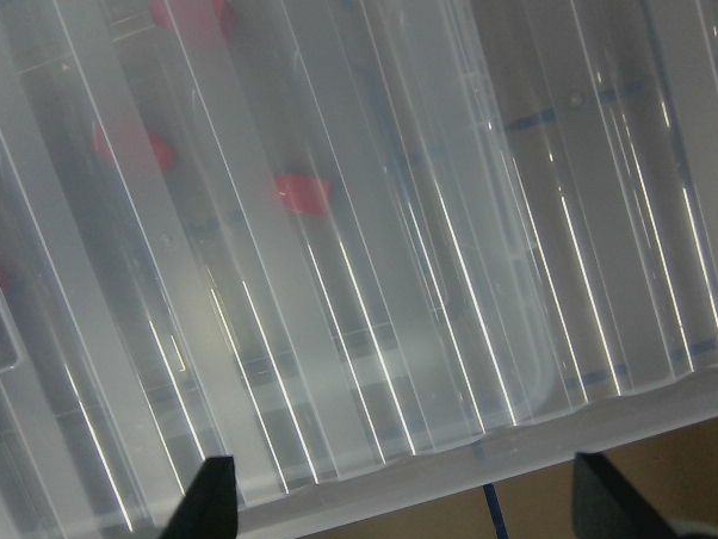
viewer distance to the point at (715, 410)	12 in
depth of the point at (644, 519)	4 in
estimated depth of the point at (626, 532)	5 in
